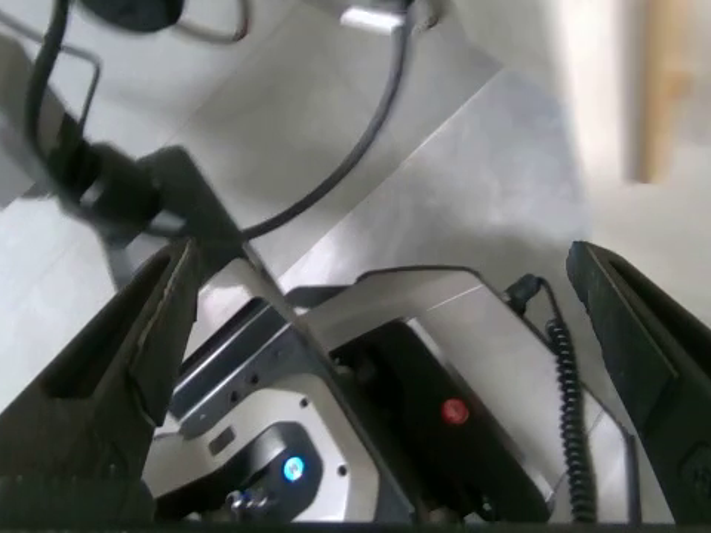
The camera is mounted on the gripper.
what is distance of point 194,370 to the camera
Use centimetres. A rough figure will do. -> 43 centimetres
i need the depth for point 587,480
Use centimetres. A rough figure will do. -> 49 centimetres
Say the depth of point 319,233. Use centimetres. A rough figure will do. -> 97 centimetres
How far away does point 212,348 sit from the point where this was shot (centimetres)? A rough figure will do. -> 43 centimetres
